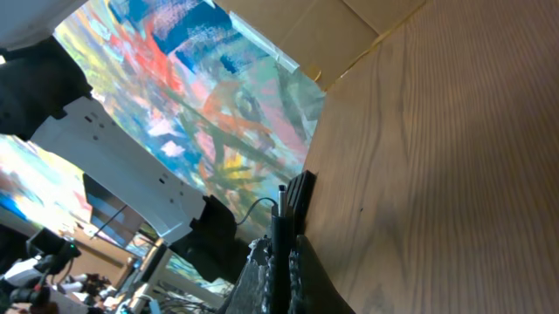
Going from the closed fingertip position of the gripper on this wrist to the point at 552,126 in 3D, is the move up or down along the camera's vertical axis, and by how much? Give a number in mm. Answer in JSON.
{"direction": "up", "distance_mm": 58}

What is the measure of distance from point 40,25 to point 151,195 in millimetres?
197

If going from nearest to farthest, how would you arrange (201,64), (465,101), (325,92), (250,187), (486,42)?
(465,101), (486,42), (325,92), (201,64), (250,187)

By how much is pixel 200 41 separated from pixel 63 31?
57.8 cm

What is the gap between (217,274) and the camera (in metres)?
0.383

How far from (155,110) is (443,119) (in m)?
1.114

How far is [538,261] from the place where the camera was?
186 millimetres

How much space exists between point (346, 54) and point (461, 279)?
2.092ft

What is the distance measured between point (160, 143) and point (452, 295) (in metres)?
1.352

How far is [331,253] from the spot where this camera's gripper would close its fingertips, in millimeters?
301

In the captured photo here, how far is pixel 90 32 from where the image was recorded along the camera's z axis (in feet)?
3.237

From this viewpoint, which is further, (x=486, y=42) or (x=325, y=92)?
(x=325, y=92)

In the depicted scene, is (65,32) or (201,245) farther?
(65,32)

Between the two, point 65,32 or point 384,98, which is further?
point 65,32

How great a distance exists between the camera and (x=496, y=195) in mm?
233

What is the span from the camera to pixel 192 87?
3.358ft

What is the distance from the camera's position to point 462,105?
32.8 cm

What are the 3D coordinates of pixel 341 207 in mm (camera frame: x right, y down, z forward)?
(94, 76, 415)

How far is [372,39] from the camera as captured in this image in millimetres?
693

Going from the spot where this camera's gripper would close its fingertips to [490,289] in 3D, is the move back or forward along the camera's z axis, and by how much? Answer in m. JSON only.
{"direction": "forward", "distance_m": 0.104}

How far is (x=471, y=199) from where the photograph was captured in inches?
9.84

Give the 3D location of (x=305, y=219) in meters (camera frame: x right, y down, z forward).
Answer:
(0.048, 0.109, 0.485)

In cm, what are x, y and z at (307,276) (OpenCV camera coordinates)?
(0.7, 2.9, 6.7)

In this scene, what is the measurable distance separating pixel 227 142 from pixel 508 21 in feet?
3.247

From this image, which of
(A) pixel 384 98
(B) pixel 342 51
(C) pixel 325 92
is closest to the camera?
(A) pixel 384 98

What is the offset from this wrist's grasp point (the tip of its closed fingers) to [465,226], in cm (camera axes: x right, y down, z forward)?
(16.2, 2.6, 14.5)

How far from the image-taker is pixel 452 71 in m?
0.381
